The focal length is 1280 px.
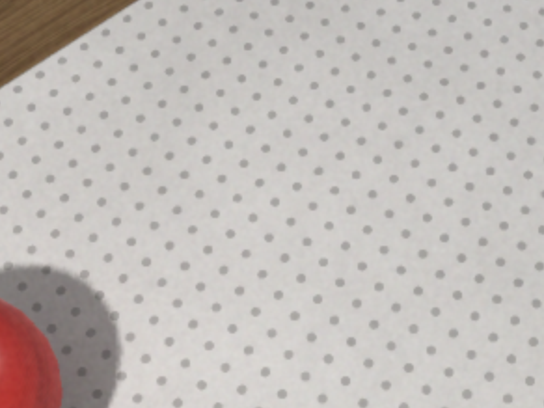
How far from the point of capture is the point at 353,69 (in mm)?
573

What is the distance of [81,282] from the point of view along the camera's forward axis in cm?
55.0

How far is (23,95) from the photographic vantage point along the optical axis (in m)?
0.588

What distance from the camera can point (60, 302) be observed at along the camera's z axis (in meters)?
0.548
